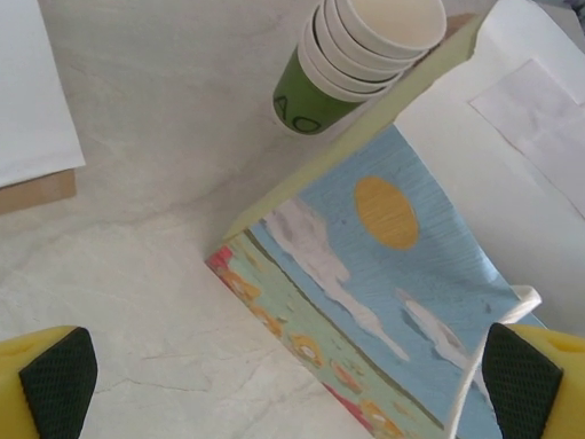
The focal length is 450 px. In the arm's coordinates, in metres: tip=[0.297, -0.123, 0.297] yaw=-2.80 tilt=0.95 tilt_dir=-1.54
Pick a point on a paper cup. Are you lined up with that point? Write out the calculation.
Paper cup: pixel (389, 6)
Where the gripper would land if lowered vertically: (134, 373)
Offset right in the picture ≈ 0.136 m
Offset up in the picture ≈ 0.256 m
Picture right, in the arm's axes = (cos(yaw), sin(yaw)) = (cos(-2.80), sin(-2.80)) = (-0.942, -0.335)
Picture up, in the arm's axes = (-sin(yaw), cos(yaw)) = (0.335, -0.942)
Move = offset right * picture right + offset up * picture up = 0.136 * (-0.942, -0.335) + 0.256 * (0.335, -0.942) = (-0.042, -0.287) m
Target = tip + move = (0.297, -0.123) + (-0.042, -0.287) = (0.255, -0.410) m
Length of the move = sqrt((-0.042)^2 + (-0.287)^2) = 0.290 m
Lined up (within 0.02 m)? 0.290 >= 0.02, so no
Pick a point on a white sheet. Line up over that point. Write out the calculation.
White sheet: pixel (0, 128)
Where the gripper would land if lowered vertically: (134, 373)
Offset right in the picture ≈ -0.110 m
Offset up in the picture ≈ 0.144 m
Picture right, in the arm's axes = (cos(yaw), sin(yaw)) = (cos(-2.80), sin(-2.80)) = (-0.942, -0.335)
Picture up, in the arm's axes = (-sin(yaw), cos(yaw)) = (0.335, -0.942)
Move = offset right * picture right + offset up * picture up = -0.110 * (-0.942, -0.335) + 0.144 * (0.335, -0.942) = (0.152, -0.099) m
Target = tip + move = (0.297, -0.123) + (0.152, -0.099) = (0.449, -0.222) m
Length of the move = sqrt(0.152^2 + (-0.099)^2) = 0.181 m
Lined up to begin with (within 0.02 m)? 0.181 >= 0.02, so no
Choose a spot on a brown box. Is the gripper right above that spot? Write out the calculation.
Brown box: pixel (56, 186)
Where the gripper would land if lowered vertically: (134, 373)
Offset right in the picture ≈ -0.073 m
Offset up in the picture ≈ 0.122 m
Picture right, in the arm's axes = (cos(yaw), sin(yaw)) = (cos(-2.80), sin(-2.80)) = (-0.942, -0.335)
Picture up, in the arm's axes = (-sin(yaw), cos(yaw)) = (0.335, -0.942)
Move = offset right * picture right + offset up * picture up = -0.073 * (-0.942, -0.335) + 0.122 * (0.335, -0.942) = (0.110, -0.090) m
Target = tip + move = (0.297, -0.123) + (0.110, -0.090) = (0.407, -0.213) m
Length of the move = sqrt(0.110^2 + (-0.090)^2) = 0.142 m
Lined up (within 0.02 m)? 0.142 >= 0.02, so no
